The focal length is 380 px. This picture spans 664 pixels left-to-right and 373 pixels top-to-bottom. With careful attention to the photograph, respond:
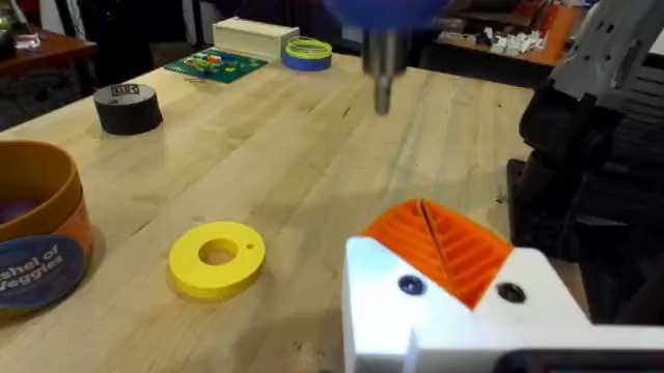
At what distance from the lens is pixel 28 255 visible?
11.02 inches

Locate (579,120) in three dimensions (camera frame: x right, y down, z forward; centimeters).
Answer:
(23.7, -6.6, 35.8)

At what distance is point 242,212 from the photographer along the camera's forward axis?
440mm

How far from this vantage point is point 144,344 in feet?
0.984

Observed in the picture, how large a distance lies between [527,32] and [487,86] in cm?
108.6

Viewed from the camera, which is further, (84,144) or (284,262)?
(84,144)

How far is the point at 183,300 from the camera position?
1.102 feet

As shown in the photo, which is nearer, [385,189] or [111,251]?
[111,251]

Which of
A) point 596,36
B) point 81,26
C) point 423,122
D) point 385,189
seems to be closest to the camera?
point 596,36

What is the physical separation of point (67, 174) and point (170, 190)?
12.6 centimetres

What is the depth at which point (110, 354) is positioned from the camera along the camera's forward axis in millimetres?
292

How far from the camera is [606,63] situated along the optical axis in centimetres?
33.3

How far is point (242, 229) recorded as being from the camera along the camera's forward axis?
394 mm

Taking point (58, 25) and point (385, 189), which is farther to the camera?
point (58, 25)

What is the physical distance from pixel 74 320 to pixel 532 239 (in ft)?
1.486

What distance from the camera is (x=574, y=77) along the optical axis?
0.357m

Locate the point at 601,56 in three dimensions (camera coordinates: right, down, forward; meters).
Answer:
(0.242, -0.119, 0.336)

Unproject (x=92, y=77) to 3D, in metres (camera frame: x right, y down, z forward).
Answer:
(-1.545, -0.741, 2.470)

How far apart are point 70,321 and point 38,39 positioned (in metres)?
1.352

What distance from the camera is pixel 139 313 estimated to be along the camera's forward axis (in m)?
0.322

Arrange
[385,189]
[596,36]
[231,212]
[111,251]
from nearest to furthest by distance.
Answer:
[596,36], [111,251], [231,212], [385,189]

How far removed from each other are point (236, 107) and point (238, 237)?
359mm

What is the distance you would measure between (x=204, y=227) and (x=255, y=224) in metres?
0.057
